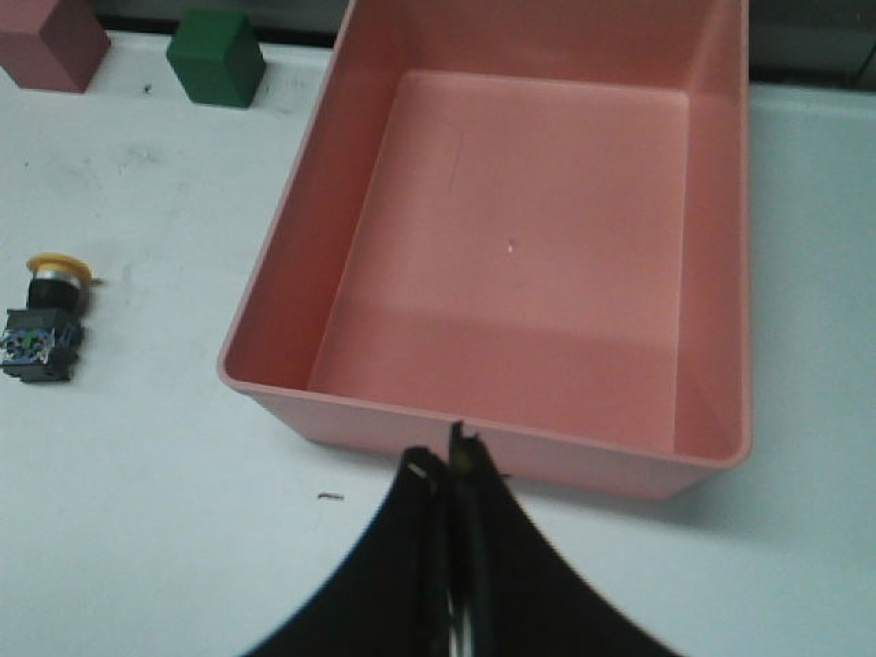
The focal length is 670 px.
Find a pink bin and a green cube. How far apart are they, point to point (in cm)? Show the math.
Pink bin: pixel (507, 249), depth ≈ 45.0 cm
Green cube: pixel (214, 54), depth ≈ 49.3 cm
Gap across the image ≈ 25.4 cm
Depth gap = 49.3 - 45.0 = 4.3 cm
Straight-line distance = √(gap across the image² + depth gap²) = √(25.4² + 4.3²) = 25.8 cm
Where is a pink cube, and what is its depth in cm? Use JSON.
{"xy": [52, 40], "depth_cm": 51.9}
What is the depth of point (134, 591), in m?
0.371
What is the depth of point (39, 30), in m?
0.505
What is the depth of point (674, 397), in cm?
39.4
